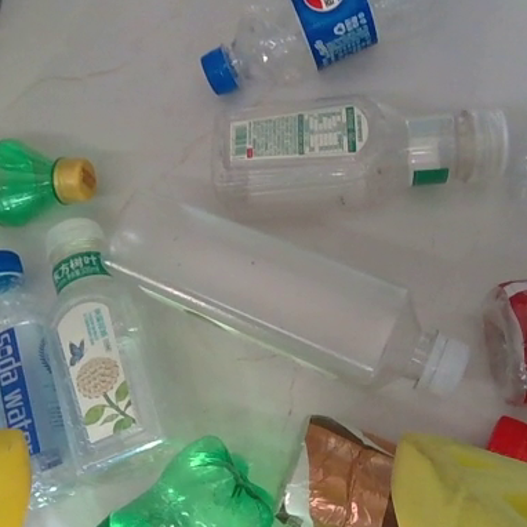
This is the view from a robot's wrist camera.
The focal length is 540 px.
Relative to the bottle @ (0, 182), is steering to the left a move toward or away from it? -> toward
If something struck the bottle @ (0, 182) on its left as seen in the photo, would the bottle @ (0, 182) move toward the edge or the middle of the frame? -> the middle
